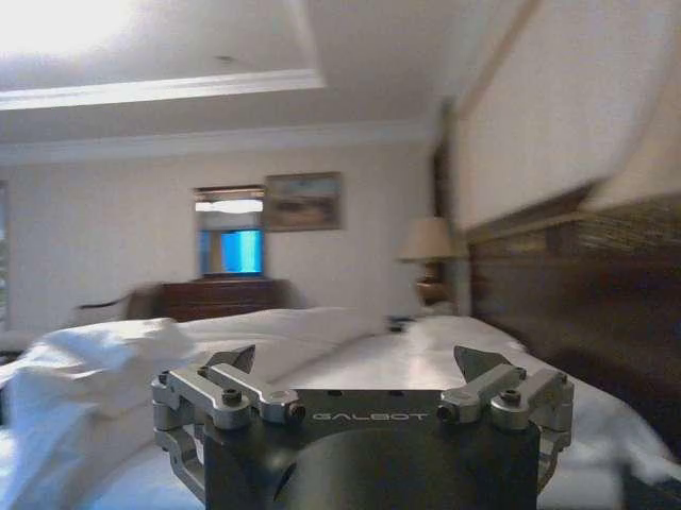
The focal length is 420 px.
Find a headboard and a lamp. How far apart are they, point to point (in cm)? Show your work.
Headboard: at (582, 287), depth ≈ 118.0 cm
Lamp: at (429, 244), depth ≈ 289.4 cm
Offset in the image plane ≈ 18.6 cm
Depth offset = 289.4 - 118.0 = 171.4 cm
Total distance = √(offset in the image plane² + depth offset²) = √(18.6² + 171.4²) = 172.4 cm
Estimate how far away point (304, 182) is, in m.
4.382
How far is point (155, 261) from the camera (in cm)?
448.8
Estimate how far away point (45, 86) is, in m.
3.460
